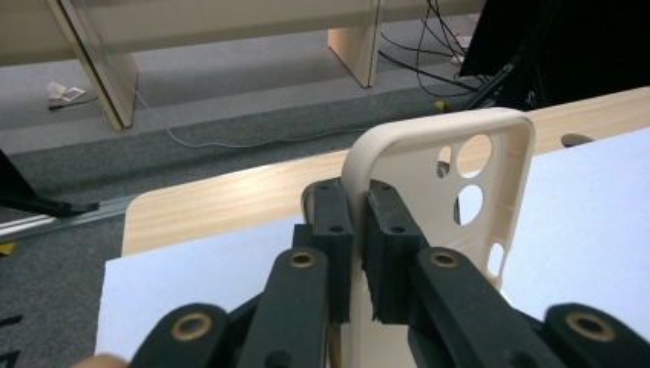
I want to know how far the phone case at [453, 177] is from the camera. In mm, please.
170 millimetres
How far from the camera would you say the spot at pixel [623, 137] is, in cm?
41.0 centimetres
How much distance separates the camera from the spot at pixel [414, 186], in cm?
15.8 centimetres
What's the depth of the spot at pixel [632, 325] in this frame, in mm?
249 millimetres
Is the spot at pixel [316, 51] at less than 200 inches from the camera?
yes
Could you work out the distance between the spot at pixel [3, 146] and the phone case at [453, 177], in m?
1.948 metres
